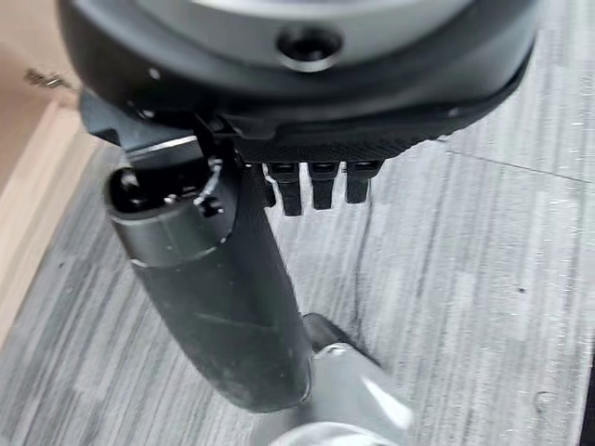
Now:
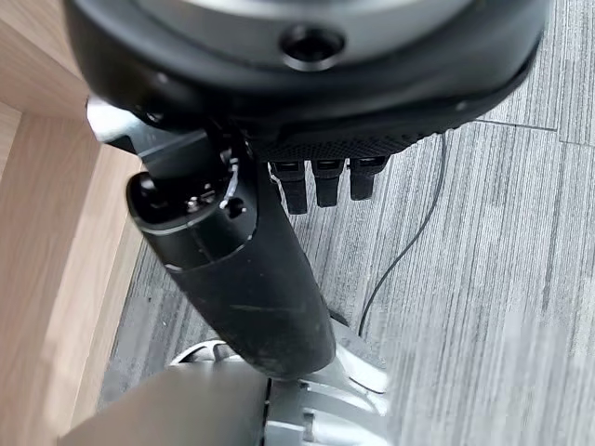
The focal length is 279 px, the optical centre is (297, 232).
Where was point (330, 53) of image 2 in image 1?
on the gripper
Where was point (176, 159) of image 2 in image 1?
on the gripper
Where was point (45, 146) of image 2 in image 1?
out of view
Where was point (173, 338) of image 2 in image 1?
[75, 305]
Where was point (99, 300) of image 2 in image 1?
[8, 257]
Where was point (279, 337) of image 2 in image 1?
on the gripper
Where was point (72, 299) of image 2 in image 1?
out of view
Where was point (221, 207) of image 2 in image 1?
moved
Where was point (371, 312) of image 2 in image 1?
hidden
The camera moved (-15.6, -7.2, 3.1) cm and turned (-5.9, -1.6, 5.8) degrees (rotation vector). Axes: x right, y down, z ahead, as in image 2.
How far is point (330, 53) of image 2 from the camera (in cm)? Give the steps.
In image 1: it moves with the camera, so can't triangulate
Depth ≈ 4.4 cm
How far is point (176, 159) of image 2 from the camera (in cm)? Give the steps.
In image 1: it moves with the camera, so can't triangulate
Depth ≈ 6.3 cm
